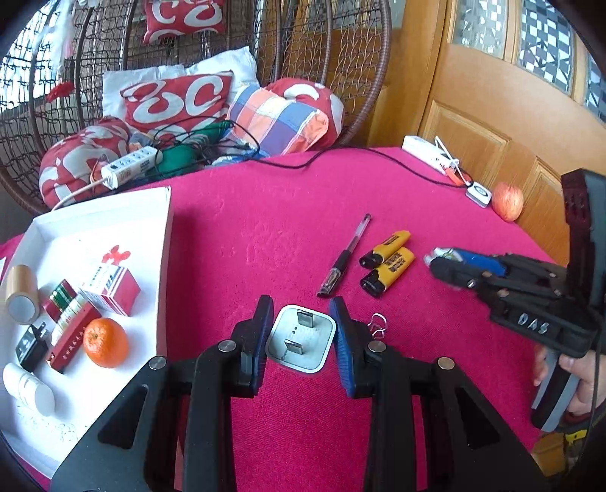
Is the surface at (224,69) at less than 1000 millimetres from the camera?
yes
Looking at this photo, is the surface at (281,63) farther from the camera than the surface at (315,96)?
yes
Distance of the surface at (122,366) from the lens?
about 127 millimetres
